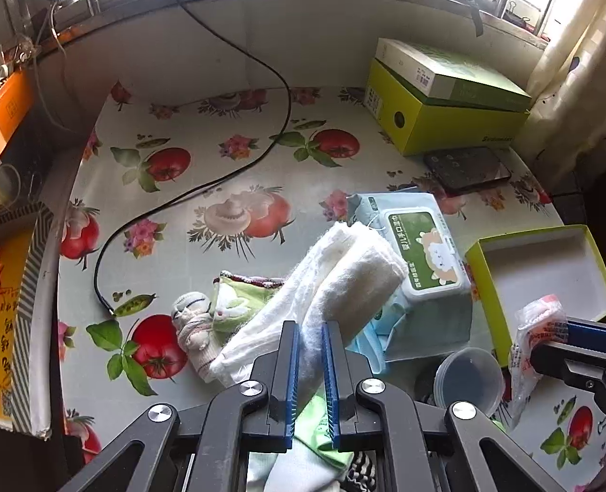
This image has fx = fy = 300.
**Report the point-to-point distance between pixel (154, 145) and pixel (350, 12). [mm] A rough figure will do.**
Close to 371 mm.

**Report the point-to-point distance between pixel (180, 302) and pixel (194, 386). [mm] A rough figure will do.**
Close to 84 mm.

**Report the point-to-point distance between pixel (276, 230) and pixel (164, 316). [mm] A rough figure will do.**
Close to 157 mm.

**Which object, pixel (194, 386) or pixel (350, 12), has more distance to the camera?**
Pixel (350, 12) lies farther out.

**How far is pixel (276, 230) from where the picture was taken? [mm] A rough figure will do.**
I'd estimate 334 mm.

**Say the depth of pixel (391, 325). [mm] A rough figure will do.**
Pixel (391, 325) sits about 246 mm away.

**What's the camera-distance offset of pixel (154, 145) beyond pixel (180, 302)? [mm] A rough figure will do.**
Pixel (154, 145) is 145 mm farther back.

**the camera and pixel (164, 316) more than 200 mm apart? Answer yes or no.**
Yes.

